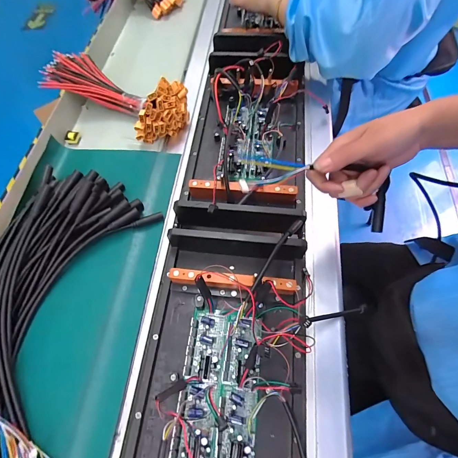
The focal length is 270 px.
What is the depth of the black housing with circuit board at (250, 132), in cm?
46.9
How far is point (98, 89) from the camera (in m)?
0.461
